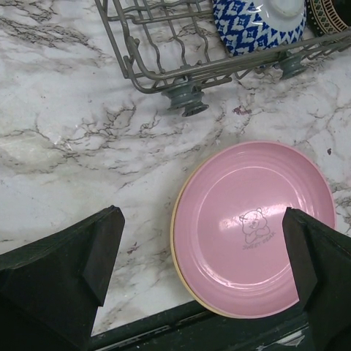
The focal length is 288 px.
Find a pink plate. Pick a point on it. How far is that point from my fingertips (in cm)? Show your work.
Where the fingertips would meet: pixel (202, 215), depth ≈ 14.9 cm
Pink plate: pixel (253, 227), depth ≈ 34.2 cm
Forward = object depth - fingertip depth = 34.2 - 14.9 = 19.3 cm
Right of the fingertips ≈ 5.2 cm
Down from the fingertips ≈ 3.9 cm
Total distance = √(forward² + right² + down²) = √(19.3² + 5.2² + 3.9²) = 20.4 cm
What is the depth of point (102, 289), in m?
0.13
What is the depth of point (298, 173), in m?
0.35
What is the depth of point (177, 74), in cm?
22.1
